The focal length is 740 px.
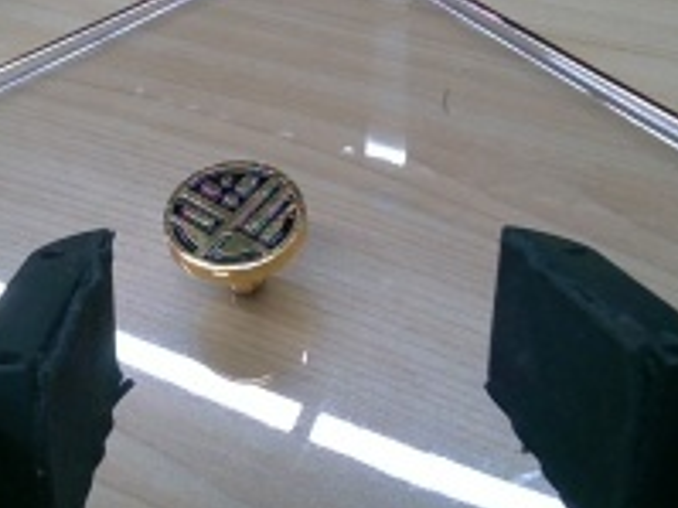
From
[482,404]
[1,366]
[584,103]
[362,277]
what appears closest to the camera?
[1,366]

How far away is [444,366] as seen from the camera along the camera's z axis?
0.177 metres

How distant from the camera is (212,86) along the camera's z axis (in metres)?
0.240

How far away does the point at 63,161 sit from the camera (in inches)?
8.61

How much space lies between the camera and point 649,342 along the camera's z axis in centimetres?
7.6

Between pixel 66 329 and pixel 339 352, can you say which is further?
pixel 339 352

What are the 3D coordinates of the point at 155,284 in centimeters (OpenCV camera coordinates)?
(-4.9, 0.8, 19.1)

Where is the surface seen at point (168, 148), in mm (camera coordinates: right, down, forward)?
(-52, -32, 222)

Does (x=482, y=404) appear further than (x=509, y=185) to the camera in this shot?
No

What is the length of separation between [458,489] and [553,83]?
0.135 m

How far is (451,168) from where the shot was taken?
0.708ft

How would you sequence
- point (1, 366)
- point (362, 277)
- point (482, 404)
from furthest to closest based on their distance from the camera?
1. point (362, 277)
2. point (482, 404)
3. point (1, 366)

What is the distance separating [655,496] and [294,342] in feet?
0.362

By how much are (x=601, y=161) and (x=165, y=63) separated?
14.1 centimetres

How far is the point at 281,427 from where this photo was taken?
16.7cm

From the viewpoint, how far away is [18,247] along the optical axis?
0.198 meters

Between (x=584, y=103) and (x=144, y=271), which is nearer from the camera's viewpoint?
(x=144, y=271)

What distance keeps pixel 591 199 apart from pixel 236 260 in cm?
10.3

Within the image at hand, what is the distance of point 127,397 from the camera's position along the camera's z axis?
0.559 ft

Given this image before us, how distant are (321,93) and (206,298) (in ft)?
0.276

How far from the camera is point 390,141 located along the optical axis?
0.223m

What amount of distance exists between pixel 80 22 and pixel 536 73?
0.532 feet

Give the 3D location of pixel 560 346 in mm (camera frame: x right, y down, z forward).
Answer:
(25, 10, 89)
